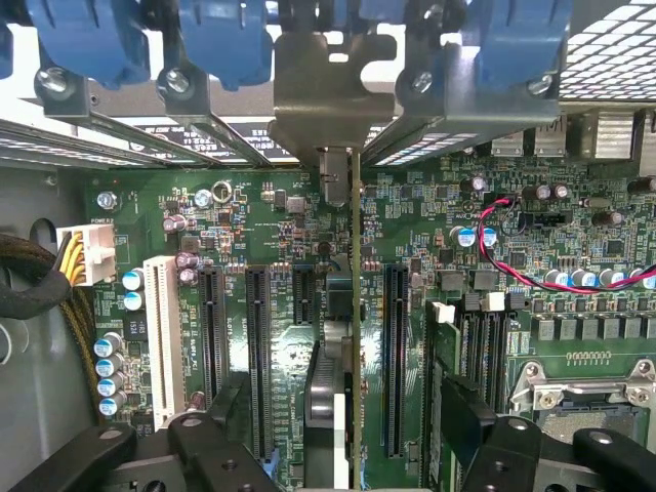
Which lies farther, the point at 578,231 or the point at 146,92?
the point at 578,231

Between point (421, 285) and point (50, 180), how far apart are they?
0.164 meters

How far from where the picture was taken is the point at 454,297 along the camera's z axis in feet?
0.606

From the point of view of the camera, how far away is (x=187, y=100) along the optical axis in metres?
0.068

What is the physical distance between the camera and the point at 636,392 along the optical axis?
0.190 m

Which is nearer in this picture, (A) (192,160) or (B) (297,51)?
(B) (297,51)

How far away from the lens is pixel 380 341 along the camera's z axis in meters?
0.186

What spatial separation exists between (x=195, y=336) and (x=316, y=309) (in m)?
0.056

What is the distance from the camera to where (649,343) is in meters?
0.193

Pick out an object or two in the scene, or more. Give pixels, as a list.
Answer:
- gpu (354,339)

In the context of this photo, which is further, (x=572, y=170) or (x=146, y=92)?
(x=572, y=170)

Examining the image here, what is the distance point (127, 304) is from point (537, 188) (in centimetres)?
18.2

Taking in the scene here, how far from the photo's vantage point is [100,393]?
0.176 metres

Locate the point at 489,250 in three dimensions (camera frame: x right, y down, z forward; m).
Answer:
(0.073, 0.000, 0.182)

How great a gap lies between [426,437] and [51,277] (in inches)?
6.70

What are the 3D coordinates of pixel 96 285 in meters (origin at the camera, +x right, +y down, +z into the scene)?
(-0.103, 0.016, 0.179)

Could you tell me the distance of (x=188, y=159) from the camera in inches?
6.32

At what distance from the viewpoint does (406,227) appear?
0.595 feet
